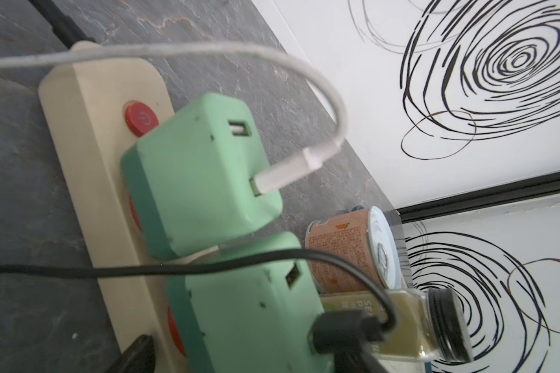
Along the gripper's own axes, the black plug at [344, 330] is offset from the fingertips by 1.1 in right, 0.9 in up and 0.5 in back.
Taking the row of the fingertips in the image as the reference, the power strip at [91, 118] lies above it.
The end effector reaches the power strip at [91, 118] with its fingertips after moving 2.2 in left, 2.7 in up and 1.3 in forward.
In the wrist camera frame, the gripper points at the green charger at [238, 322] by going up.
